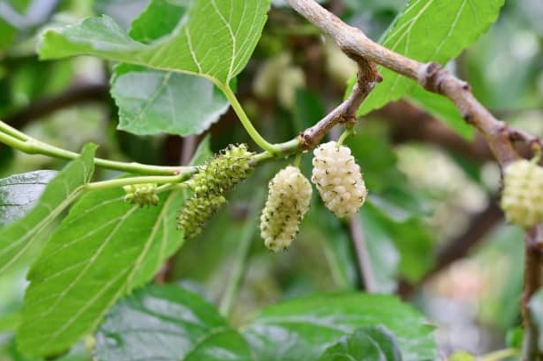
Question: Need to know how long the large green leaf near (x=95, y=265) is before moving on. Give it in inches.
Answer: 3.1 inches

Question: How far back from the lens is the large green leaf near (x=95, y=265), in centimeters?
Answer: 29.2 centimeters

